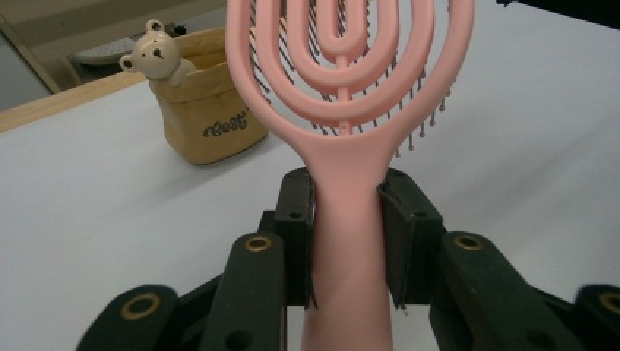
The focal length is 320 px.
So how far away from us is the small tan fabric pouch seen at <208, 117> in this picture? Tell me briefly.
About 22.3 centimeters from the camera.
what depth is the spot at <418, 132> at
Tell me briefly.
About 25.3 centimeters from the camera.
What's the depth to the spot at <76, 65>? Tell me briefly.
Close to 165.0 centimeters.
